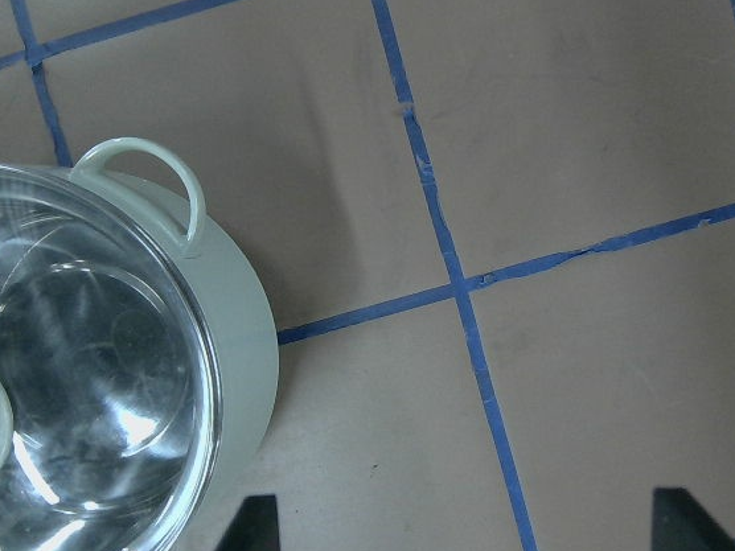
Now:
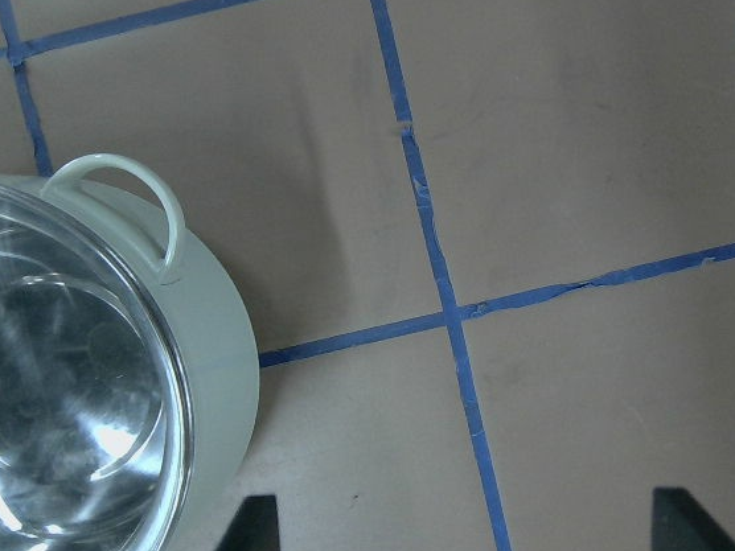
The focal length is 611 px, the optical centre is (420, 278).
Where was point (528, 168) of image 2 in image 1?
[526, 142]
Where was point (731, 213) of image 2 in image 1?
[724, 176]
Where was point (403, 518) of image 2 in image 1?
[422, 485]
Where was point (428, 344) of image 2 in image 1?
[438, 315]
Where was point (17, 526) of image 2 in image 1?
[56, 502]
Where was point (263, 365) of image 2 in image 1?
[282, 342]
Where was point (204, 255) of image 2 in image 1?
[221, 236]
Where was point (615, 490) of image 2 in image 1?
[625, 449]
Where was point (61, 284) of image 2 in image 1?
[87, 270]
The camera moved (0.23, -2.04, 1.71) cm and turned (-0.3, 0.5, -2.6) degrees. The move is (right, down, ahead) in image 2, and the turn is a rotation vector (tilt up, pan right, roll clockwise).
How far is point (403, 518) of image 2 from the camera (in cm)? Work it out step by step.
In image 1: (422, 485)
Lens distortion: small
Without the rotation = (422, 485) rotated by (0.3, -0.5, 2.6) degrees = (407, 481)
Disparity in y = 481 - 518 = -37 px
Pixels from centre = 481 - 278 = 203 px
Depth = (focal length * move down - pixels from centre * move ahead) / disparity = (611 * (-2.04) - 203 * 1.71) / (-37) = (-1246.44 - 347.13) / (-37) = -1593.57 / (-37) = 43.1 cm
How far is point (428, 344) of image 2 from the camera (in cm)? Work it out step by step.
In image 1: (438, 315)
Lens distortion: small
Without the rotation = (438, 315) rotated by (0.3, -0.5, 2.6) degrees = (431, 312)
Disparity in y = 312 - 344 = -32 px
Pixels from centre = 312 - 278 = 34 px
Depth = (focal length * move down - pixels from centre * move ahead) / disparity = (611 * (-2.04) - 34 * 1.71) / (-32) = (-1246.44 - 58.14) / (-32) = -1304.58 / (-32) = 40.8 cm
